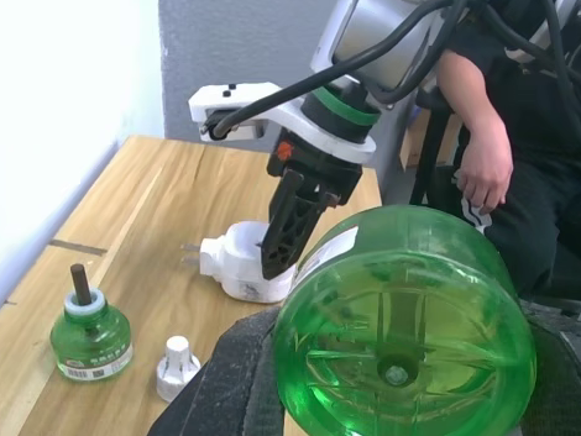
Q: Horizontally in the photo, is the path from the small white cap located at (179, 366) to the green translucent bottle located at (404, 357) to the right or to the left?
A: Right
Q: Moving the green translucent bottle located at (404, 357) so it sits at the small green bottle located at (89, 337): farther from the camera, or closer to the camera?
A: Farther
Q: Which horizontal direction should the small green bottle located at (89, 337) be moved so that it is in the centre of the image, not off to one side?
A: Right
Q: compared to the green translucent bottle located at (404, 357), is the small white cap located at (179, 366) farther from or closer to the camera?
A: Farther
